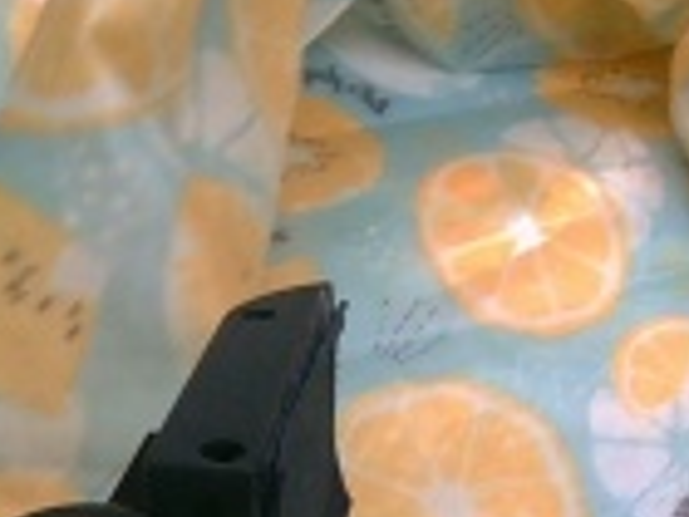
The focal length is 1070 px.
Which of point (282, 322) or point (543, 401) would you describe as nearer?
point (282, 322)

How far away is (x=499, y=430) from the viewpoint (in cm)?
20.5

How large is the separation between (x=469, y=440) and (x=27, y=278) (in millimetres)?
86

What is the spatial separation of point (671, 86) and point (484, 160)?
46 millimetres

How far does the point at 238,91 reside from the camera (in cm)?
19.4

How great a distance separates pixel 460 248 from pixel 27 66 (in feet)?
0.32

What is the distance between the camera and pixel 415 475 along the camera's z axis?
0.648 ft

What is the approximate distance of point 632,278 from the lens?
23.6 centimetres

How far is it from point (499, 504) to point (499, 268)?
0.06m

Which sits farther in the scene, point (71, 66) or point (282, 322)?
point (71, 66)

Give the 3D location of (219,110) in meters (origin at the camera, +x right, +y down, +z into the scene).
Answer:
(-0.021, -0.025, 0.190)

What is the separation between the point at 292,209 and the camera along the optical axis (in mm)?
233

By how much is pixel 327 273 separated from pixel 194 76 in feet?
0.18

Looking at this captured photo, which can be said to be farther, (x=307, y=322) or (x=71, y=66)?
(x=71, y=66)

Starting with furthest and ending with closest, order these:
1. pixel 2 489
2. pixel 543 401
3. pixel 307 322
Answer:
pixel 543 401 > pixel 2 489 > pixel 307 322

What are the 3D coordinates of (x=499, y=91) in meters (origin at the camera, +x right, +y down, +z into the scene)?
(0.040, -0.042, 0.273)

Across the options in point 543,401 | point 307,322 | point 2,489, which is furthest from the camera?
point 543,401

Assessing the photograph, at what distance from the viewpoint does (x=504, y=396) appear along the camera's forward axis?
0.689ft

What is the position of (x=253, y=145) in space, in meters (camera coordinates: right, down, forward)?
(-0.015, -0.020, 0.196)

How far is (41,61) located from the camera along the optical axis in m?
0.17

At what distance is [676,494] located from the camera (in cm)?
20.1

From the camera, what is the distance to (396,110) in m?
0.27
